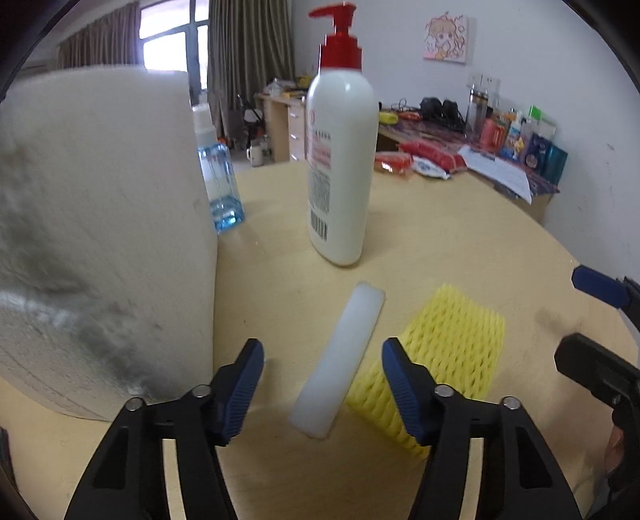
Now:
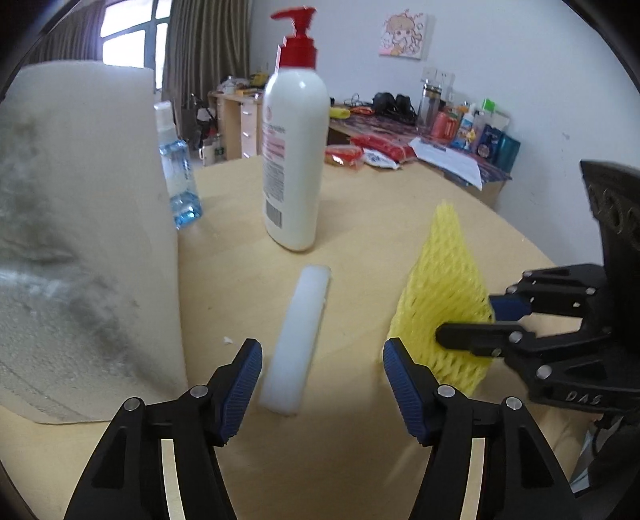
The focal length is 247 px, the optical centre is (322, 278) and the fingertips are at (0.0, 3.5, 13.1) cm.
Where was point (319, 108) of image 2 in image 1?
[365, 112]
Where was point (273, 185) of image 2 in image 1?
[318, 194]
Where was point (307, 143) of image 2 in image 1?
[353, 150]
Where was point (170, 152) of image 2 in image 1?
[210, 155]
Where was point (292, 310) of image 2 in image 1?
[332, 331]
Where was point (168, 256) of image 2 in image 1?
[203, 265]
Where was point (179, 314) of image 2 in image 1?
[212, 325]
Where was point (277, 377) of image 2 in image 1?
[309, 399]
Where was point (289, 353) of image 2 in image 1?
[325, 376]
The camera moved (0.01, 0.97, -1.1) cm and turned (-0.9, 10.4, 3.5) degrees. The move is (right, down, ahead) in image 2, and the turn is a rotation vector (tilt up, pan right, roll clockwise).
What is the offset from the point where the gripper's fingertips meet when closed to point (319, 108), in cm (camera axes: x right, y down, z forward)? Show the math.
Match in image 1: (365, 112)
Lens distortion: too large to triangulate
Depth ≈ 13.0 cm
Right of the camera ≈ -0.2 cm
Down from the camera ≈ -10.8 cm
Offset = (right, down, depth) - fingertips = (-0.2, -10.8, 13.0) - (0.0, 3.5, 13.1) = (-0.2, -14.3, -0.1) cm
Would the fingertips close on that exact spot? no
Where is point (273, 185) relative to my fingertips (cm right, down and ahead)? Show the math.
Match in image 1: (318, 194)
Lens distortion: small
Without the rotation = (318, 194) rotated by (0.9, -10.4, -3.5) degrees = (267, 190)
Shift in x = 267 - 273 = -6 px, too small to triangulate
Depth ≈ 17.4 cm
Right of the camera ≈ -3.6 cm
Down from the camera ≈ -7.0 cm
Offset = (right, down, depth) - fingertips = (-3.6, -7.0, 17.4) - (0.0, 3.5, 13.1) = (-3.6, -10.5, 4.3) cm
Would the fingertips close on that exact spot? no
